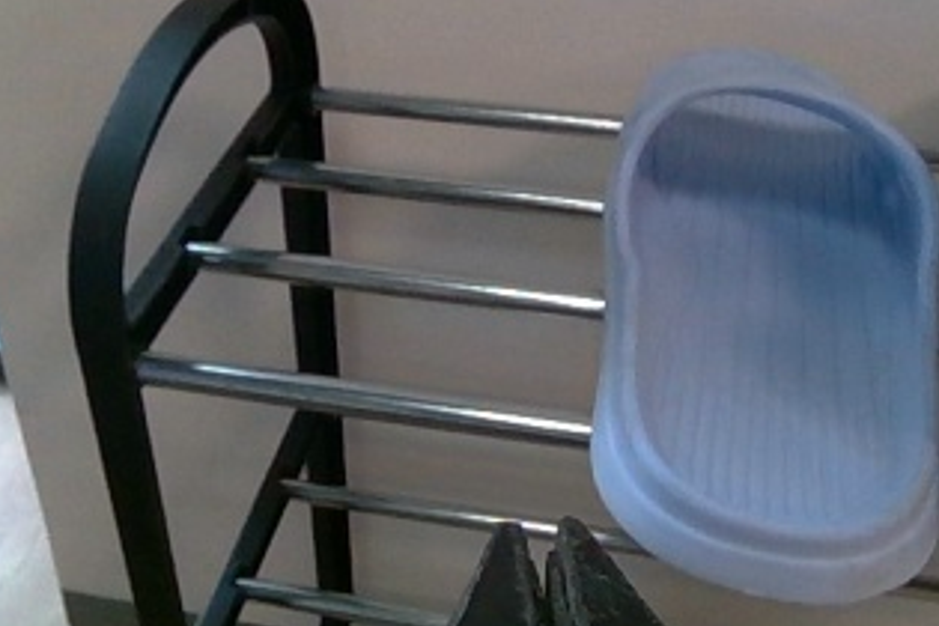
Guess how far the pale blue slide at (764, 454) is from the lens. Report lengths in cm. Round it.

28

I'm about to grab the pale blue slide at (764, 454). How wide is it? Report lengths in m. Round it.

0.09

